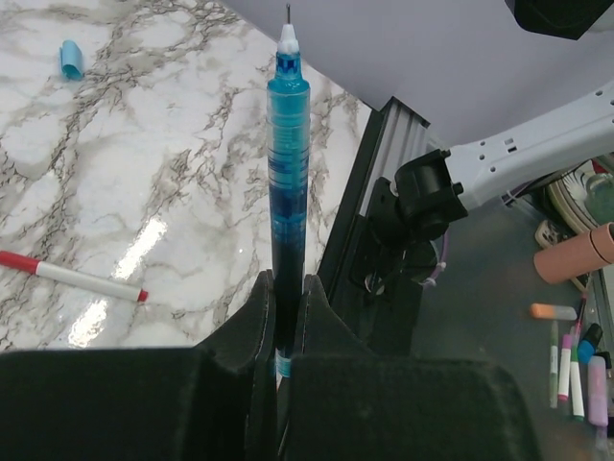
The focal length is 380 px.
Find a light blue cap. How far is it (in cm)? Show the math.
Position in the image: (71, 57)
Edge pixels: (70, 40), (72, 78)
Size in pixels = sqrt((72 - 70)**2 + (78 - 40)**2) = 38 px
Actual size ~ 4.3 cm
Depth = focal length * actual size / size in pixels = 380 * 4.3 / 38 = 43.0 cm
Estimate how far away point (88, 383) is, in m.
0.032
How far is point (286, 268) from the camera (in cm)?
10.7
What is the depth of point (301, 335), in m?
0.086
